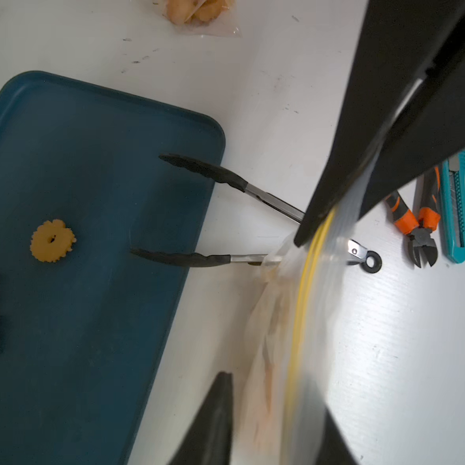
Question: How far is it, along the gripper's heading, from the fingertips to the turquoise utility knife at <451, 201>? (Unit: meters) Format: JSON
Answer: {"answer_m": 0.23}

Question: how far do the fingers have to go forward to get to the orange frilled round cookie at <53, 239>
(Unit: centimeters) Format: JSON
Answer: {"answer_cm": 18}

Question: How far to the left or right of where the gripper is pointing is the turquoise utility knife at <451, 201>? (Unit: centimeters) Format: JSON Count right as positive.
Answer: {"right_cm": 22}

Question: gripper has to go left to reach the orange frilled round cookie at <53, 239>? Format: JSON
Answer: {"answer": true}

